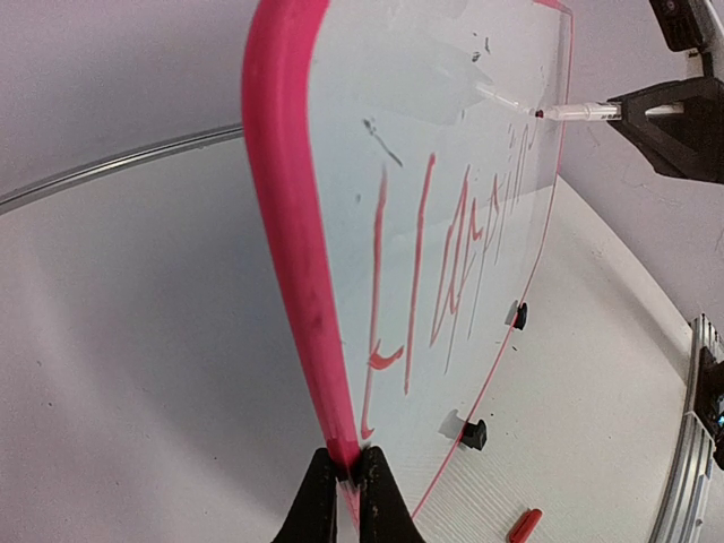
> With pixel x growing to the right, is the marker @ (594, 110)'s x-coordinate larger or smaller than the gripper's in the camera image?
larger
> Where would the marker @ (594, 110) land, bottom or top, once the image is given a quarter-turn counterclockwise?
top
